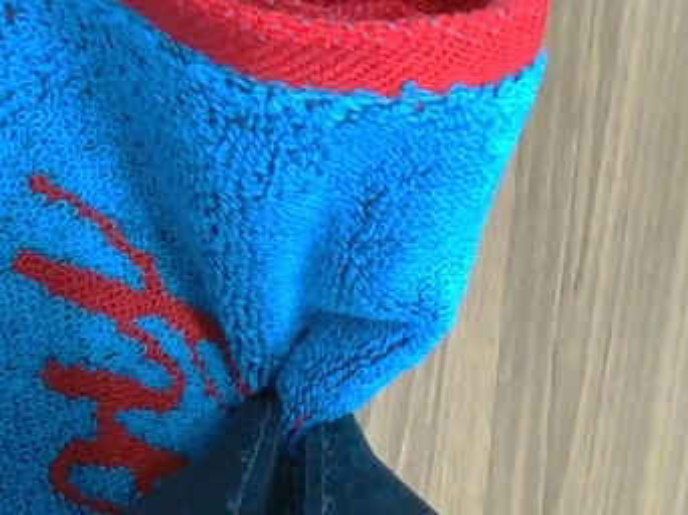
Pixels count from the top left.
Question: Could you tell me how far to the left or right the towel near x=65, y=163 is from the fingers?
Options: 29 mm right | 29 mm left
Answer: 29 mm left

